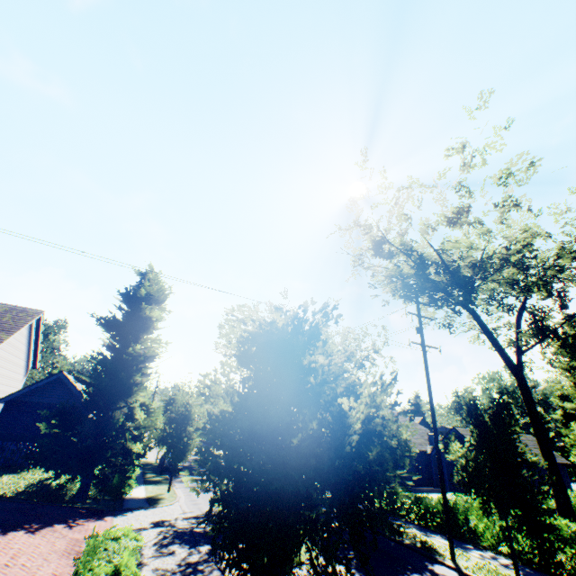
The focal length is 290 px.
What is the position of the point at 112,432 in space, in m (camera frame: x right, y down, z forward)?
(-9.35, 7.67, 15.30)

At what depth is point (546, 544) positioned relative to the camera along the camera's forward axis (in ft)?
40.9

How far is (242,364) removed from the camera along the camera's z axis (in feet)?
18.9

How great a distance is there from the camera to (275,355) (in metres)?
5.81

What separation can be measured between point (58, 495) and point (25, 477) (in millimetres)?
2302

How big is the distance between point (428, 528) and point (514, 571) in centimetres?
622

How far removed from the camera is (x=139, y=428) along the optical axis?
18156 millimetres

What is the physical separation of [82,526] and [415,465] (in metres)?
31.1

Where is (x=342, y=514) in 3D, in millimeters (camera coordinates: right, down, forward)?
(866, 3598, 4578)

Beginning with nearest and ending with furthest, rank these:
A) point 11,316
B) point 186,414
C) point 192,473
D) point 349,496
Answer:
point 349,496 → point 186,414 → point 11,316 → point 192,473

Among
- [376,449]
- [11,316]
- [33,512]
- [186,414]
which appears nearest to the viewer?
[376,449]

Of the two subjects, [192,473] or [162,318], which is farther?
[192,473]

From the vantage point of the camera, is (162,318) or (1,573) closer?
(1,573)

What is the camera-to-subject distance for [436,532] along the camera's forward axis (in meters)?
15.4

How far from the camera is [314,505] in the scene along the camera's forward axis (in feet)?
16.0

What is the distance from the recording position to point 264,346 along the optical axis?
5.90 m

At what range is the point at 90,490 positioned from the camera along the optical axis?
17.5 metres

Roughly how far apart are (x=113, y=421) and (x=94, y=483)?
14.6 feet

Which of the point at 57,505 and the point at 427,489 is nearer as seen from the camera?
the point at 57,505

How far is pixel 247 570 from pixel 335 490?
1834 millimetres

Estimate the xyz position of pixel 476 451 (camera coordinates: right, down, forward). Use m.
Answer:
(7.52, 6.51, 11.48)

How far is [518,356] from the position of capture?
702 inches

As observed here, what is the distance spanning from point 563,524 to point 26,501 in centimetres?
2356
